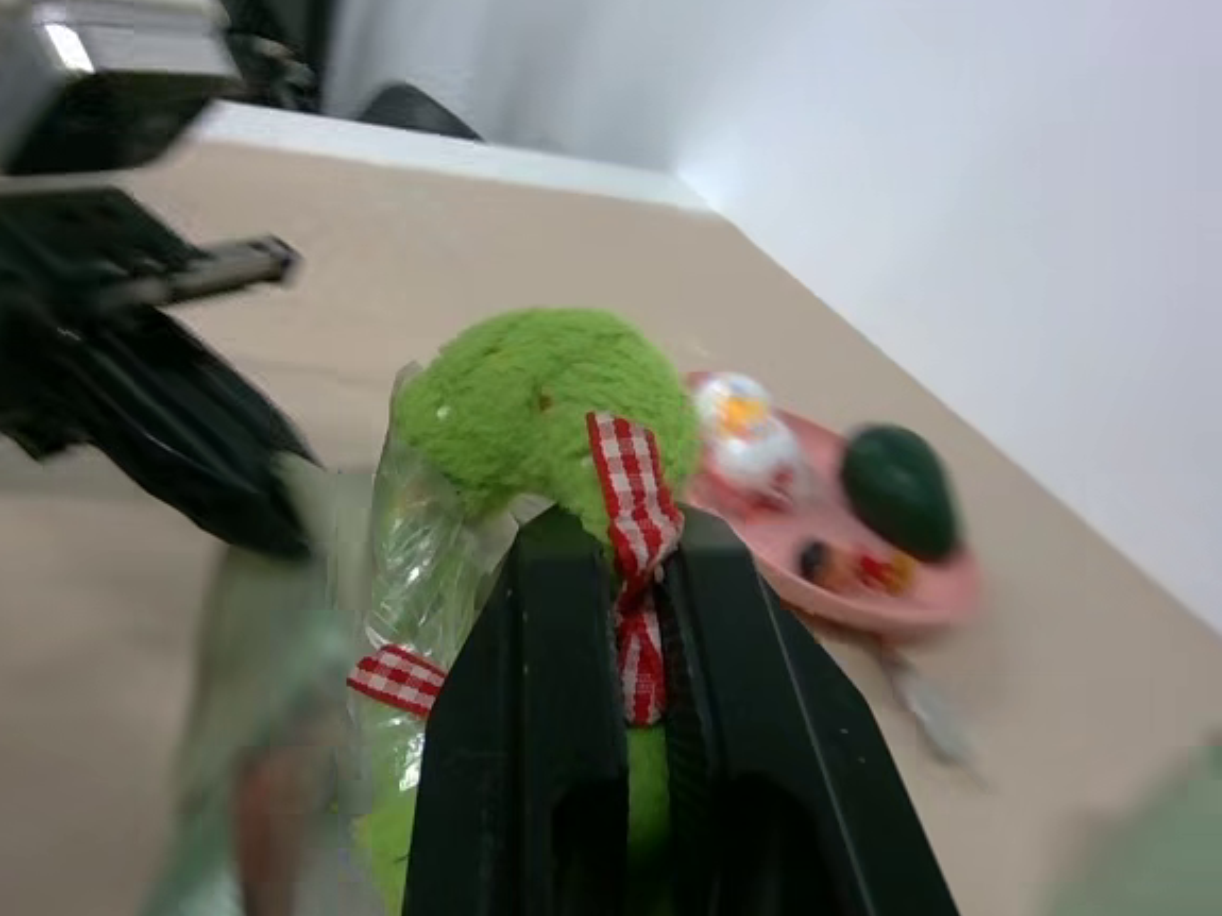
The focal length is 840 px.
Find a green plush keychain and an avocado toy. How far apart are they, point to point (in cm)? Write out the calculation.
Green plush keychain: pixel (496, 409), depth ≈ 10.6 cm
Avocado toy: pixel (893, 477), depth ≈ 46.2 cm
Offset across the image ≈ 20.7 cm
Depth offset = 46.2 - 10.6 = 35.6 cm
Straight-line distance = sqrt(offset across the image^2 + depth offset^2) = sqrt(20.7^2 + 35.6^2) = 41.2 cm
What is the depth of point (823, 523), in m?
0.468
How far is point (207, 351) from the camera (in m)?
0.192
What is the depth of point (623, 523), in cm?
8.2
